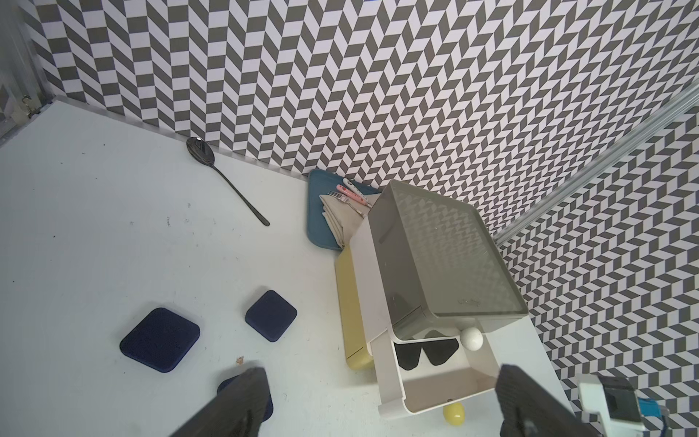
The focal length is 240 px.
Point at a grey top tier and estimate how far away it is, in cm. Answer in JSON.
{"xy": [445, 275], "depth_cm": 31.9}
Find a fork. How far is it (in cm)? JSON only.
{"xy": [338, 196], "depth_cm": 58.0}
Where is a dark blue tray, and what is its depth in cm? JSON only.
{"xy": [324, 181], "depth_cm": 59.6}
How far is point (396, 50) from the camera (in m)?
0.443
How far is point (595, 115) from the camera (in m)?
0.627
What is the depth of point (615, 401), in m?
0.249
